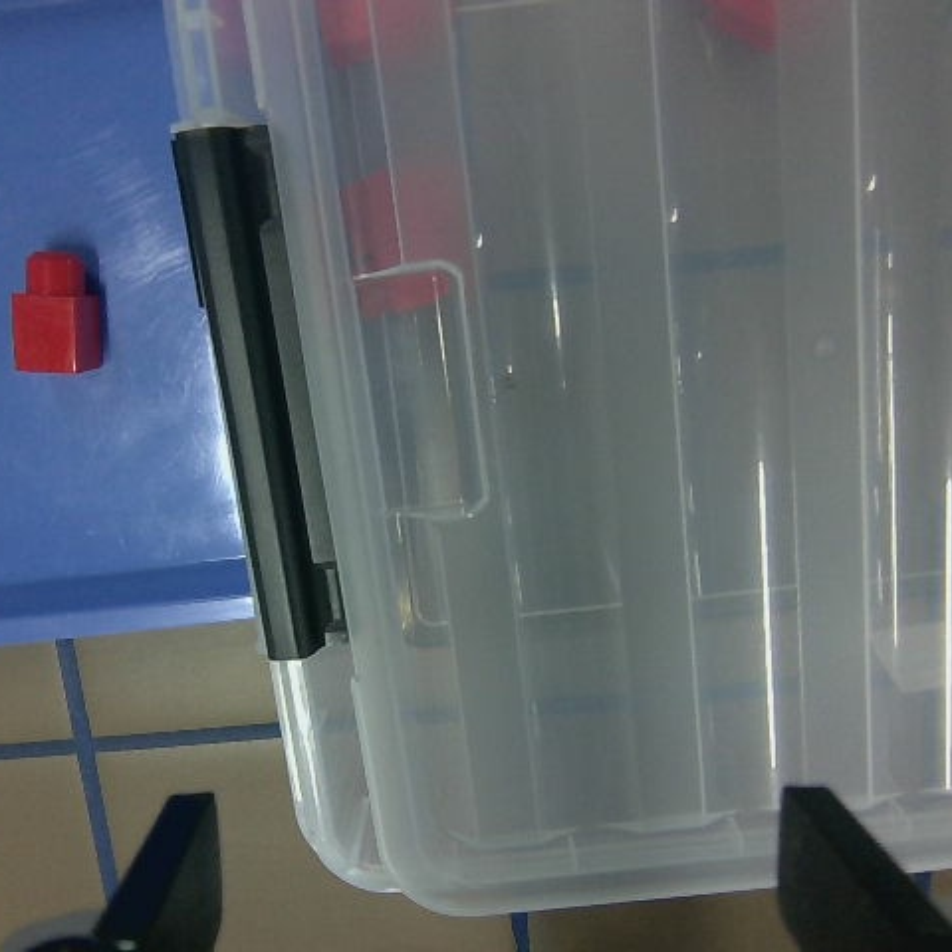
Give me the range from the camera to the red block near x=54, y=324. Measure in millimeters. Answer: Its depth is about 442 millimeters.
